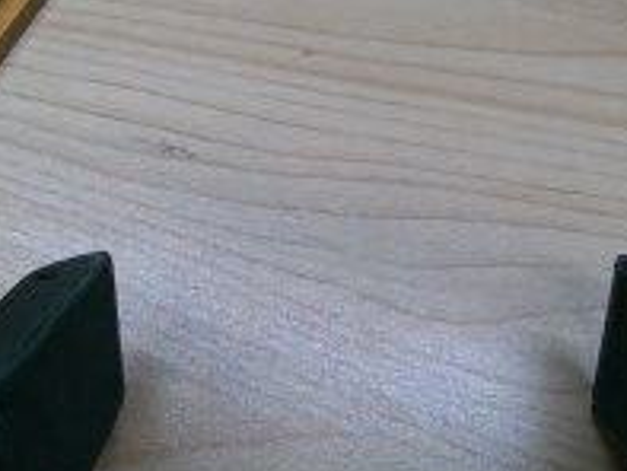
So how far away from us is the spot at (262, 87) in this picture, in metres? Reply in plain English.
0.134 m, roughly.

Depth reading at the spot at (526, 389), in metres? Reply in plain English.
The depth is 0.104 m.

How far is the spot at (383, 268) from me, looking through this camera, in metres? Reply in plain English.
The camera is 0.114 m from the spot at (383, 268).

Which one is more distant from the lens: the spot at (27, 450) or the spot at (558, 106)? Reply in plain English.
The farther one is the spot at (558, 106).

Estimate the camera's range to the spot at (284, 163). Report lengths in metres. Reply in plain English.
It's roughly 0.125 m from the lens.

